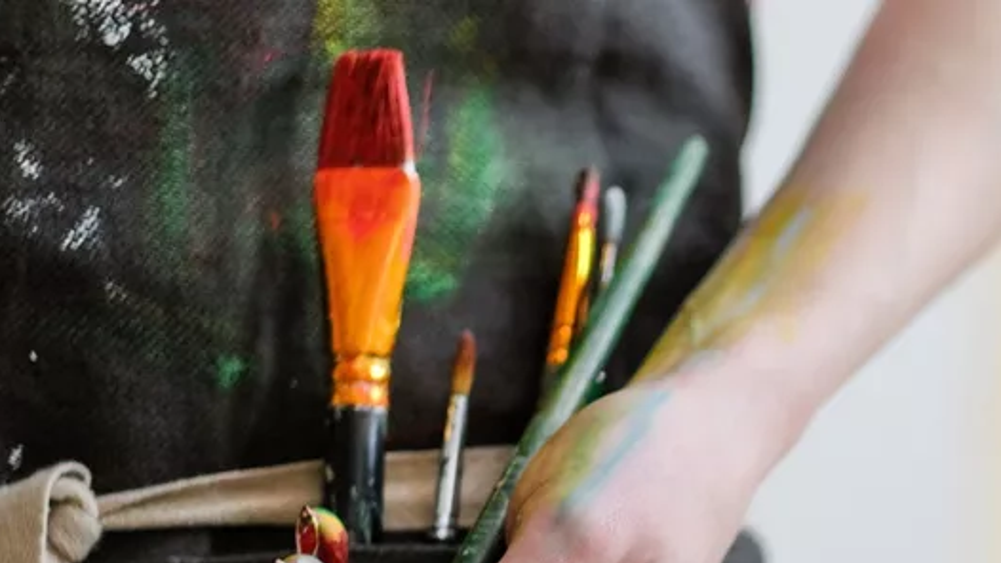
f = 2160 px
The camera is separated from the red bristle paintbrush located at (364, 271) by 68.3 cm.
